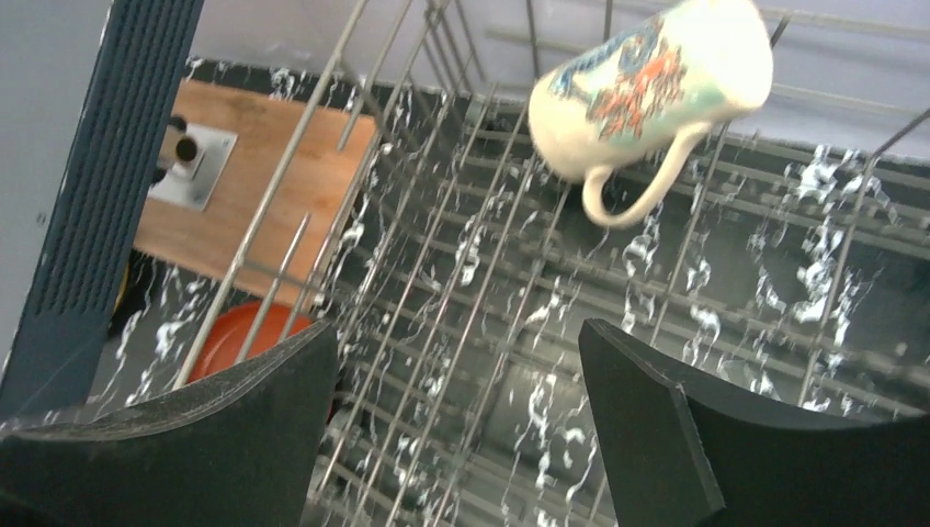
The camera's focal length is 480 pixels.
(1) Which is closer to the end-of-arm tool, the dish rack at (466,269) or the mug at (676,77)?
Solution: The answer is the mug.
